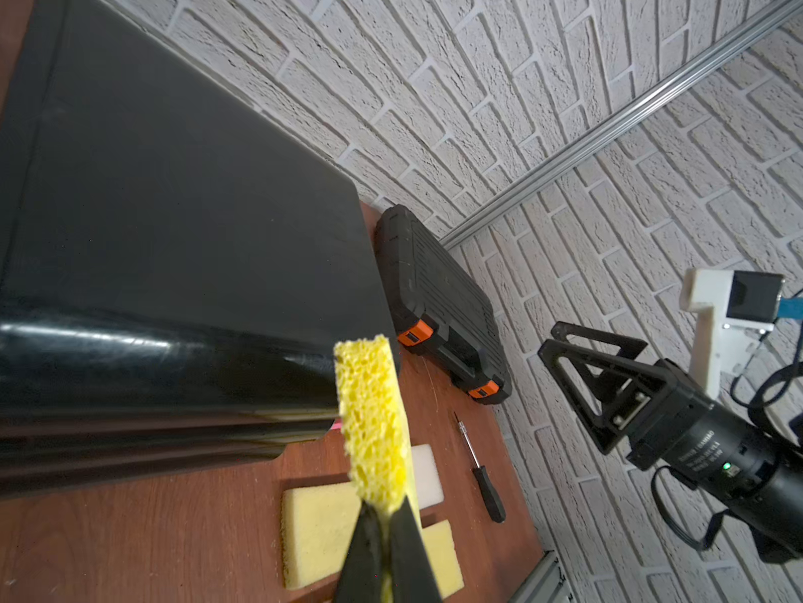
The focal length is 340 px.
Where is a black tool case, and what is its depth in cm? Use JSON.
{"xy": [443, 319], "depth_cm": 58.2}
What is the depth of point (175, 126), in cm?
16.2
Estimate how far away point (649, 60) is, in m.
0.658
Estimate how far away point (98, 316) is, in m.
0.108
